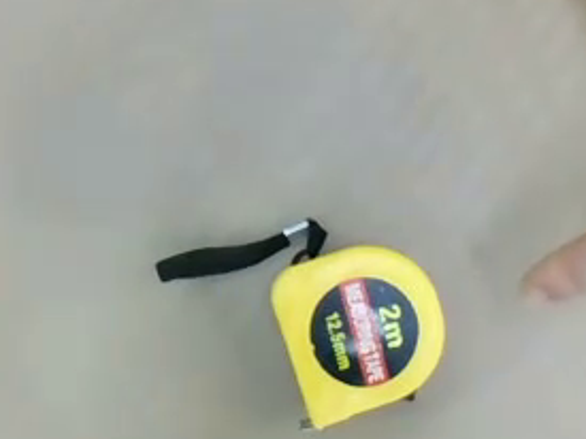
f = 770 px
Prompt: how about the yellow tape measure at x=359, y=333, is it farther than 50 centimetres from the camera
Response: No

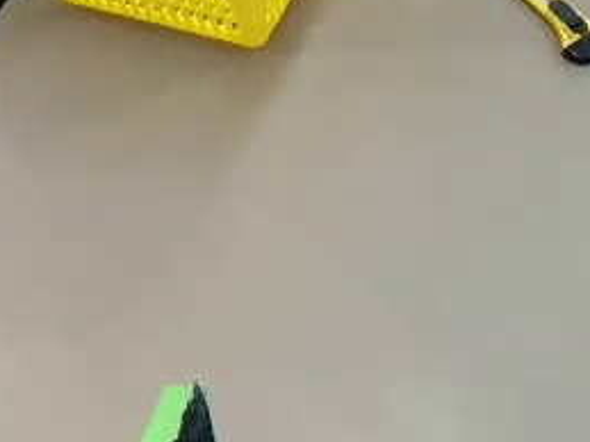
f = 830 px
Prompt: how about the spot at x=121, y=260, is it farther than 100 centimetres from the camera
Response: No

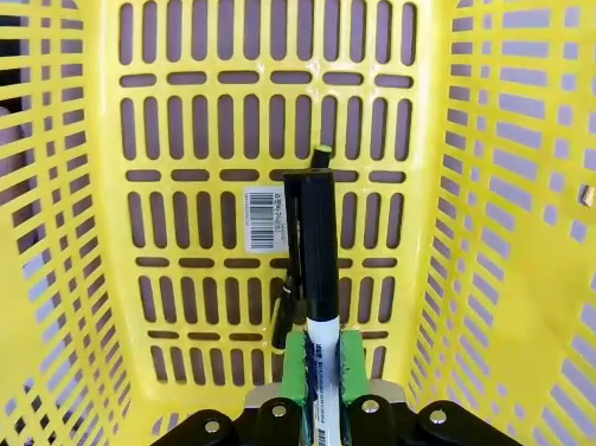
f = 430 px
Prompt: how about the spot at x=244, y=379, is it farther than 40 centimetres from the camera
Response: No

